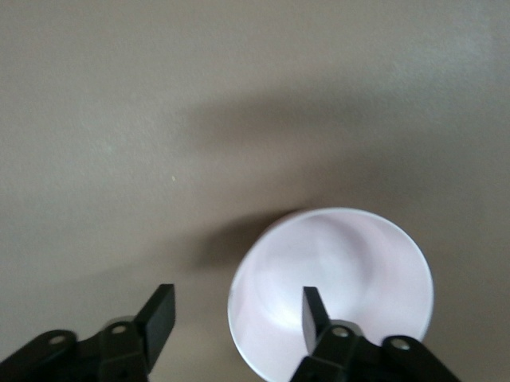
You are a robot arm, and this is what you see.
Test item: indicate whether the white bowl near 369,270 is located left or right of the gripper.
right

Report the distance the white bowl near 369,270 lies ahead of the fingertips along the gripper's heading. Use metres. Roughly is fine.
0.04

